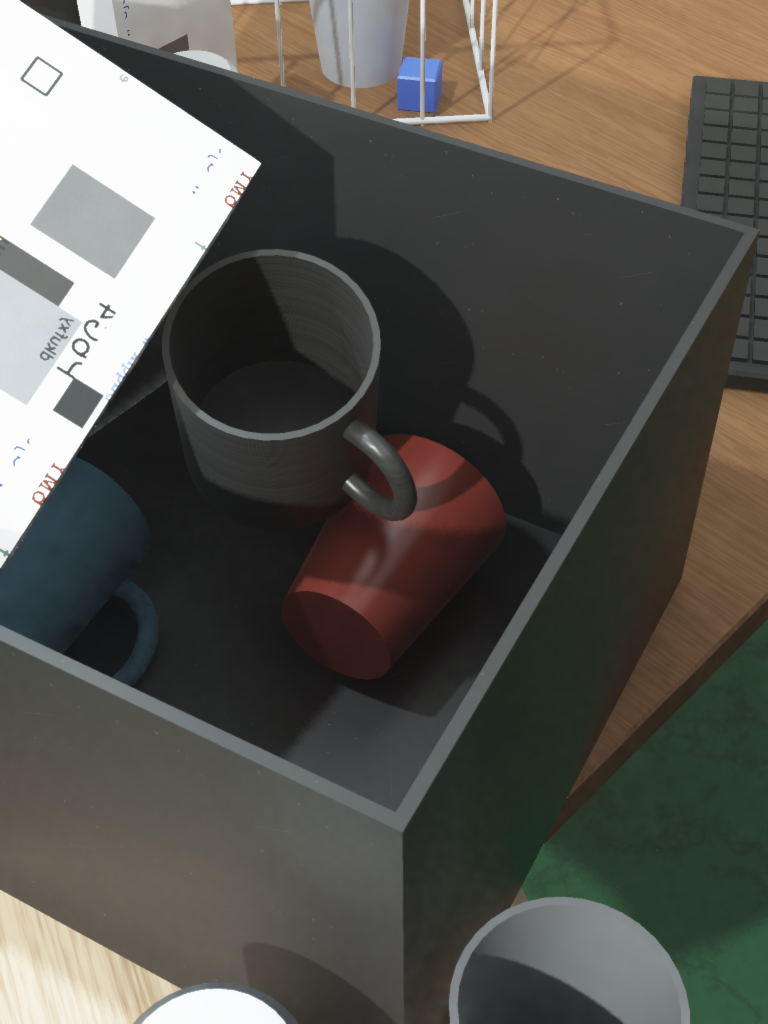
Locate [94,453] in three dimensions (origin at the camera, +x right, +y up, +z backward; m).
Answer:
(-0.159, 0.032, -0.799)

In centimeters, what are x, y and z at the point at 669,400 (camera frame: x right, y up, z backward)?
(10.4, 4.1, -53.2)

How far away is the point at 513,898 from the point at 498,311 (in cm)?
26.1

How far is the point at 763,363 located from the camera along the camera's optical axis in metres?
0.825

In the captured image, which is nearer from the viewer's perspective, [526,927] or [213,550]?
[526,927]

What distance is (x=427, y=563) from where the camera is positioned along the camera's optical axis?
0.664 metres

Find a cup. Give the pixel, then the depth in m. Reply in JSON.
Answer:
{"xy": [393, 563], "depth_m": 0.656}

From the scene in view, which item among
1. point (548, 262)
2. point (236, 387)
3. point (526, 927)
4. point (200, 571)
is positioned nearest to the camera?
point (526, 927)

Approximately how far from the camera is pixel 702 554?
0.753m

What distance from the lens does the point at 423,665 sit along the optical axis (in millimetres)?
704

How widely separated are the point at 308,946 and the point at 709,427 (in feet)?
0.950

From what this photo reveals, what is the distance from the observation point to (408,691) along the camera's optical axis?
694 mm

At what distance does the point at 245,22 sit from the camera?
1.099m

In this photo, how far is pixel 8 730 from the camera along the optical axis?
49.7 centimetres

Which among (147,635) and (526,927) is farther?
(147,635)

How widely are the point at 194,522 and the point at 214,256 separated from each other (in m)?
0.138

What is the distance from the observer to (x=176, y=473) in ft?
2.588

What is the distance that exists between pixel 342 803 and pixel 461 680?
0.293 meters

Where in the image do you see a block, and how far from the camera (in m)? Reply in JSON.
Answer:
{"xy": [412, 84], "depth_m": 1.002}
